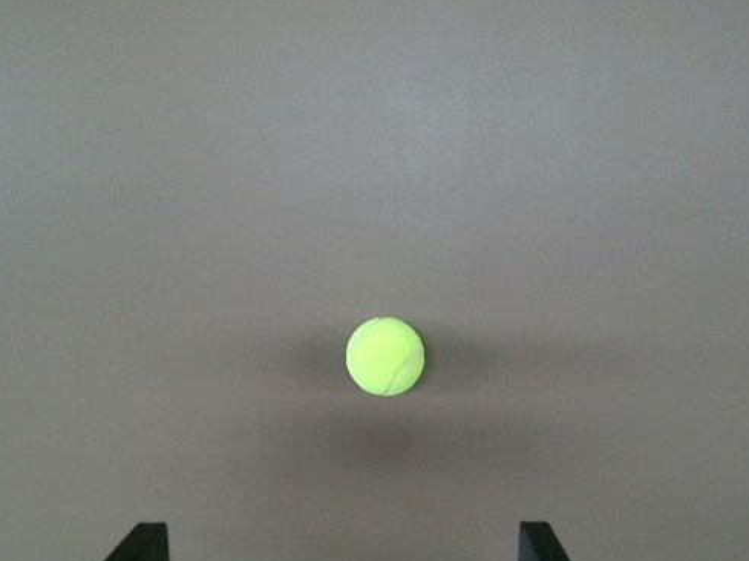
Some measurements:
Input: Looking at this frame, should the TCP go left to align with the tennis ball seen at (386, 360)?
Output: No.
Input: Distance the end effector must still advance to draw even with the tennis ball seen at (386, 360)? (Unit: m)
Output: 0.318
